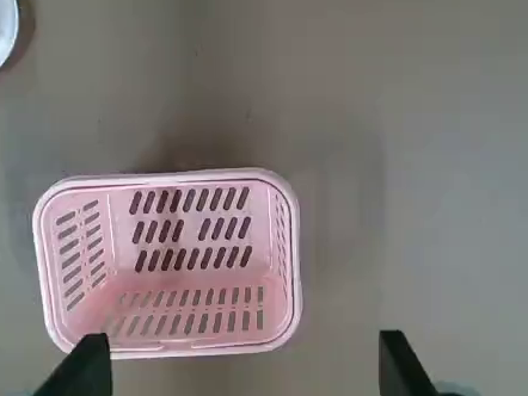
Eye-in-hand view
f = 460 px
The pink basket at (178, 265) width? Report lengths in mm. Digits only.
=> 192
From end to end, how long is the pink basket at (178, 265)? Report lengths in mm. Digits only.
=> 273
